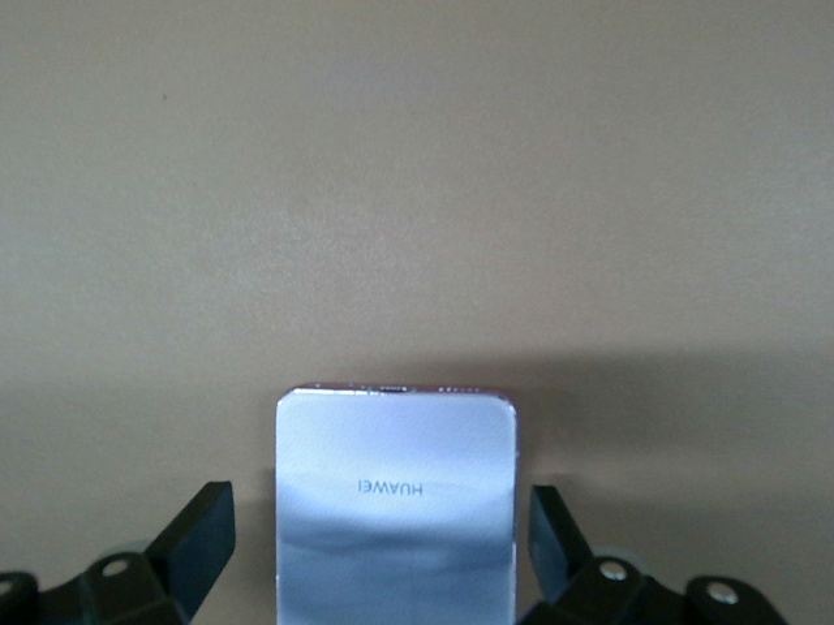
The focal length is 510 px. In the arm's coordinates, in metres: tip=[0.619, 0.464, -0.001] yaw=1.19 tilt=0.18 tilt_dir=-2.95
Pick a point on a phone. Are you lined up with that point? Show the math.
Phone: pixel (395, 508)
Going straight down, the gripper lands at: (387, 497)
Offset right in the picture ~ 0.005 m
Offset up in the picture ~ 0.003 m
Picture right, in the arm's axes = (cos(yaw), sin(yaw)) = (cos(1.19), sin(1.19)) = (0.372, 0.928)
Picture up, in the arm's axes = (-sin(yaw), cos(yaw)) = (-0.928, 0.372)
Move = offset right * picture right + offset up * picture up = 0.005 * (0.372, 0.928) + 0.003 * (-0.928, 0.372) = (-0.001, 0.006) m
Target = tip + move = (0.619, 0.464) + (-0.001, 0.006) = (0.618, 0.470) m
Length of the move = sqrt((-0.001)**2 + 0.006**2) = 0.006 m
Lined up (within 0.02 m)? 0.006 < 0.02, so yes
